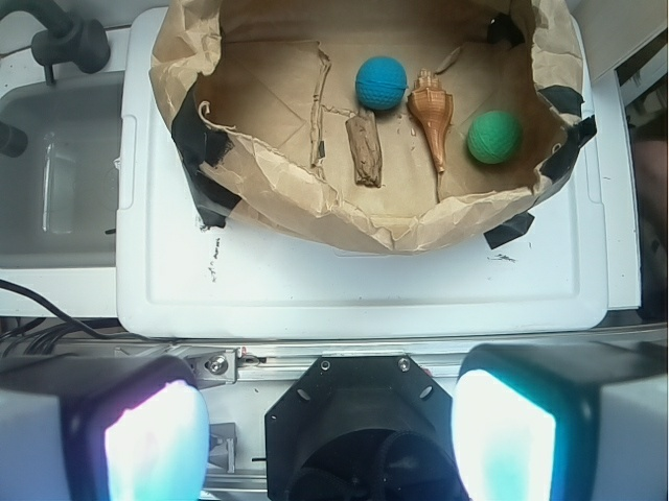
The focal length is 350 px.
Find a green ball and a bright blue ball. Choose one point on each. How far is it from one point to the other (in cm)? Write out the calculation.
Green ball: at (494, 137), depth ≈ 25.4 cm
Bright blue ball: at (381, 81), depth ≈ 26.1 cm
Offset in the image plane ≈ 9.6 cm
Depth offset = 26.1 - 25.4 = 0.7 cm
Straight-line distance = √(offset in the image plane² + depth offset²) = √(9.6² + 0.7²) = 9.6 cm
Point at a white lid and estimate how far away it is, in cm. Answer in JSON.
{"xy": [355, 283], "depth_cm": 28.6}
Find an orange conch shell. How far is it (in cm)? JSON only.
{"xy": [431, 115], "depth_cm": 27.0}
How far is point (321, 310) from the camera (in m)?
0.28
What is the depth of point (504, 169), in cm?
27.6
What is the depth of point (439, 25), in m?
0.29
